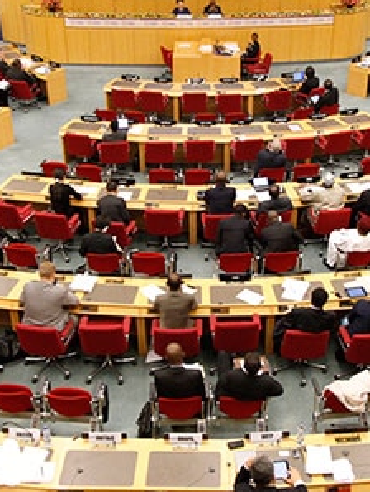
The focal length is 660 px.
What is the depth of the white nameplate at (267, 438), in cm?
713.7
